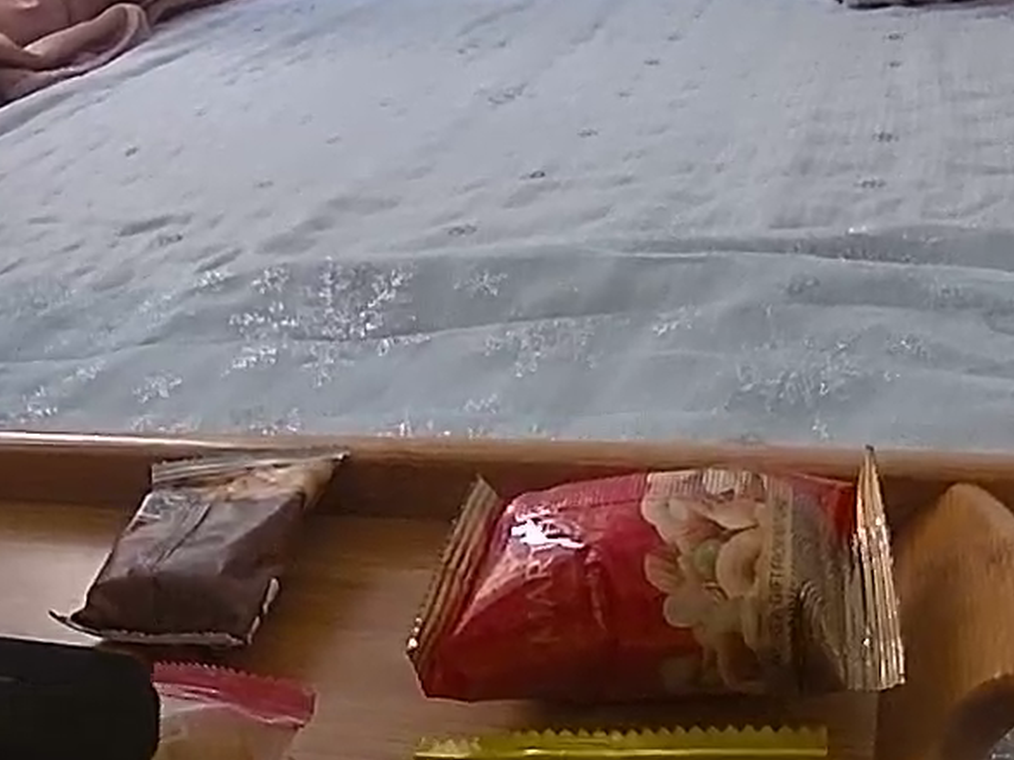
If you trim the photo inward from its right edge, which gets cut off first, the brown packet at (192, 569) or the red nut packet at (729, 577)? the red nut packet
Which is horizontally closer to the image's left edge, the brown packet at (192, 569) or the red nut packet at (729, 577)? the brown packet
